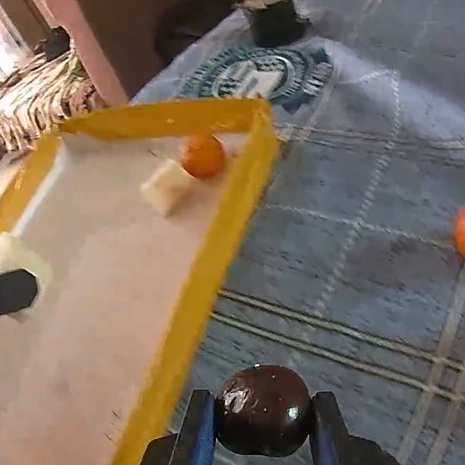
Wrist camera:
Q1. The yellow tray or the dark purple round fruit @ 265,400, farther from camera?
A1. When the yellow tray and the dark purple round fruit @ 265,400 are compared by camera distance, the farther is the yellow tray.

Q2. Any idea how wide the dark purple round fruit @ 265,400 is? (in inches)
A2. The dark purple round fruit @ 265,400 is roughly 1.0 inches across.

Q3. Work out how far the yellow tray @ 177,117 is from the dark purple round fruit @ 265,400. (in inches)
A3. The vector from the yellow tray @ 177,117 to the dark purple round fruit @ 265,400 has a length of 11.7 inches.

